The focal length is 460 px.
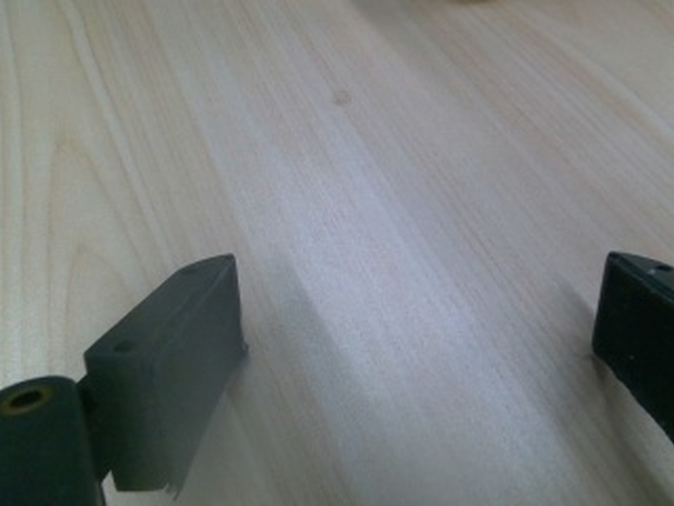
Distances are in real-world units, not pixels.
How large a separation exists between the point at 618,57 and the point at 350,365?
5.15 inches

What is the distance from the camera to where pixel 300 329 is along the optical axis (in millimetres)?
105

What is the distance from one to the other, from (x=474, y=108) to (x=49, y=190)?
123 mm

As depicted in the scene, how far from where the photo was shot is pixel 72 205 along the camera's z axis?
0.13 meters

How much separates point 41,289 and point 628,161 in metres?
0.16

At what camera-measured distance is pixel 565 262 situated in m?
0.11

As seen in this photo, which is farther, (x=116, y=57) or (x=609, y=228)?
(x=116, y=57)

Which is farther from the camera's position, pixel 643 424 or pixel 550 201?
pixel 550 201

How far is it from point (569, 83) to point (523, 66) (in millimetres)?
15

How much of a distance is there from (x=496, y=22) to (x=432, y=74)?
36 mm

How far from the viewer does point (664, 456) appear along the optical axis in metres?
0.08

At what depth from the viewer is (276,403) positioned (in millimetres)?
98

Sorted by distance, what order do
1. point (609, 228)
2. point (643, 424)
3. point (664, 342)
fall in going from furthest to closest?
point (609, 228)
point (643, 424)
point (664, 342)

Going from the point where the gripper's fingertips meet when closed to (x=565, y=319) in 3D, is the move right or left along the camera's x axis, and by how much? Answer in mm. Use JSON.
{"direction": "right", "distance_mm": 33}

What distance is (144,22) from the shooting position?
0.550 ft

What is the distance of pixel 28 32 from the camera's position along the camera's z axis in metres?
0.17

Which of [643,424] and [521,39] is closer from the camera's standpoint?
[643,424]

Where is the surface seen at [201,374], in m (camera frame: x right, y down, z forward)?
(-0.021, 0.019, 0.073)

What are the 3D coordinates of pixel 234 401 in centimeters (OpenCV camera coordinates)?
(-2.1, 3.1, 9.9)

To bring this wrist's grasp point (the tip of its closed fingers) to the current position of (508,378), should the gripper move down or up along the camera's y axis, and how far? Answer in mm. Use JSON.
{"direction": "down", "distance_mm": 20}

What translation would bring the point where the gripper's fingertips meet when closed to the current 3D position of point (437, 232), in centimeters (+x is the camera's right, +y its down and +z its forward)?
(0.6, -1.1, 0.3)

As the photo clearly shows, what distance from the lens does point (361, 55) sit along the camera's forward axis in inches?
5.89

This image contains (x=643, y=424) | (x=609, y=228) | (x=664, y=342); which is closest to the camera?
(x=664, y=342)

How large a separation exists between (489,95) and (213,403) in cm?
11.5

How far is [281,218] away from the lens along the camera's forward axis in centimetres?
12.1

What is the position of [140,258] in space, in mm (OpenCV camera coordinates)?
(-49, 1, 119)

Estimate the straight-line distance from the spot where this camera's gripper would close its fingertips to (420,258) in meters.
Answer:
0.005
